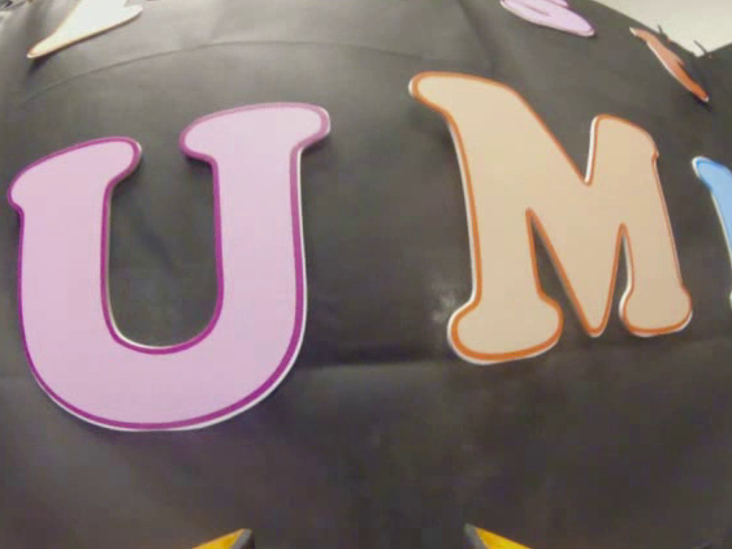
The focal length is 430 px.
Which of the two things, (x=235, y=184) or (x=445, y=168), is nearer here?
(x=235, y=184)

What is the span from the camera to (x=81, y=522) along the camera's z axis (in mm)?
248

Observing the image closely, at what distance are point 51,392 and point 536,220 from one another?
47.3 cm

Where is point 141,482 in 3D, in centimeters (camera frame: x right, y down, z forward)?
(-18.7, 18.1, 27.1)

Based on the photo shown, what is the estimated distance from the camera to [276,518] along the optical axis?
0.931 ft

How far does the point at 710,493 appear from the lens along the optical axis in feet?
1.227

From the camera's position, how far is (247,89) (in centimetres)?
38.1

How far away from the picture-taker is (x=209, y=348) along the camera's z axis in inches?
12.02

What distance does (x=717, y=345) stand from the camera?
1.408 ft

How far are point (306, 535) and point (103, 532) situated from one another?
0.187 metres

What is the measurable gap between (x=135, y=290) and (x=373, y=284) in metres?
0.195

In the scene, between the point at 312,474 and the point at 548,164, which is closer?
the point at 312,474

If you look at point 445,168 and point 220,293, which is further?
point 445,168

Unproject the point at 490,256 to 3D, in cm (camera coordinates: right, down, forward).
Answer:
(11.0, -2.1, 36.9)

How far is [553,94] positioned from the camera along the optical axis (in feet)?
1.527

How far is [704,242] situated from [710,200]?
0.113m

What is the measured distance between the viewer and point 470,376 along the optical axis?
1.118 feet
